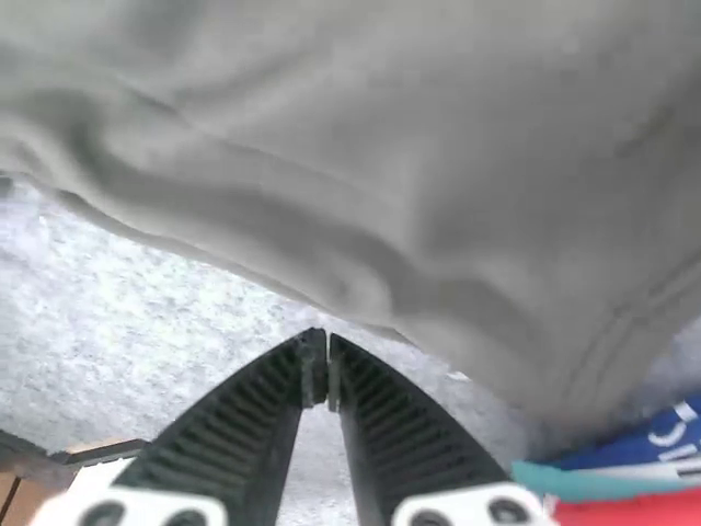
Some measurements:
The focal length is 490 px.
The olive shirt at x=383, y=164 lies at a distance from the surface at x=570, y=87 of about 5.3cm.
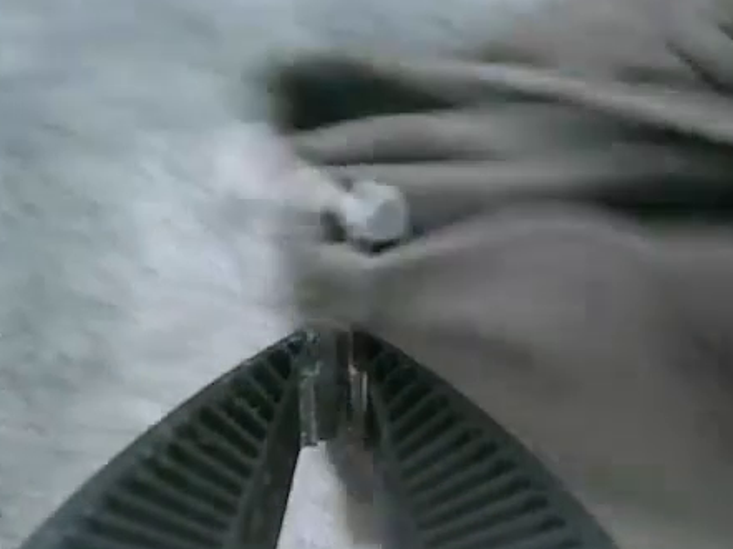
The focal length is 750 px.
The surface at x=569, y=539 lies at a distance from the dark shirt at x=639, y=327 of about 7.2cm.
